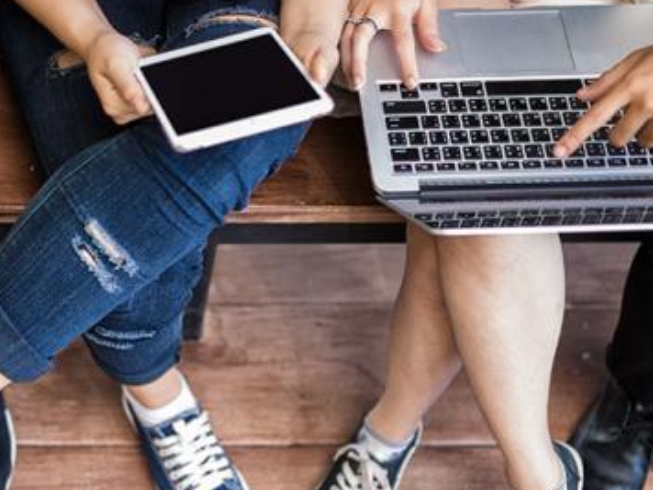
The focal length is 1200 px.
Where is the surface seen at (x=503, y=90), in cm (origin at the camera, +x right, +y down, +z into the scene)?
(18, -16, 125)

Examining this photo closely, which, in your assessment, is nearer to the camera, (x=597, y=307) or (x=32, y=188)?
(x=32, y=188)

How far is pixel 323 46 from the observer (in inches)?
46.4

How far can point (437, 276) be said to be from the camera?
133 cm

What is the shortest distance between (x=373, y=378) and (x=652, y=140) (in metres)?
0.56

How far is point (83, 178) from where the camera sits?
1094mm

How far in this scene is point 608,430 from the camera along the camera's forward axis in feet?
5.06

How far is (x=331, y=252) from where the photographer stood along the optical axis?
5.73 feet

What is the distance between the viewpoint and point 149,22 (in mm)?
1287

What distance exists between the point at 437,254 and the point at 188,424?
1.25 feet

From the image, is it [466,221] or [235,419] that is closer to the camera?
[466,221]

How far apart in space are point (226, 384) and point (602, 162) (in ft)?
2.00

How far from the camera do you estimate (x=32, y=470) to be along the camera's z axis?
148 cm

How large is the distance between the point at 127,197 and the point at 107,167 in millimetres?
34

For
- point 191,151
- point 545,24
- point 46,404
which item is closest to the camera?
point 191,151

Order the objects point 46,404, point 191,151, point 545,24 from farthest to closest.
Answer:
1. point 46,404
2. point 545,24
3. point 191,151

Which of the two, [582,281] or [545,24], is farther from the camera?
[582,281]

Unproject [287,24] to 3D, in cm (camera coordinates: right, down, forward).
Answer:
(-4, -22, 123)

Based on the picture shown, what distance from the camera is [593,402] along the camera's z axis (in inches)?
64.1

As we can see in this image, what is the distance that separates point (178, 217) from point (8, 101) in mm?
321

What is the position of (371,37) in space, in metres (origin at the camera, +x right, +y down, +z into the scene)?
(0.04, -0.21, 1.24)

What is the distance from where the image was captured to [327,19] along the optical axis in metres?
1.21

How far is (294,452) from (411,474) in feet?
0.49
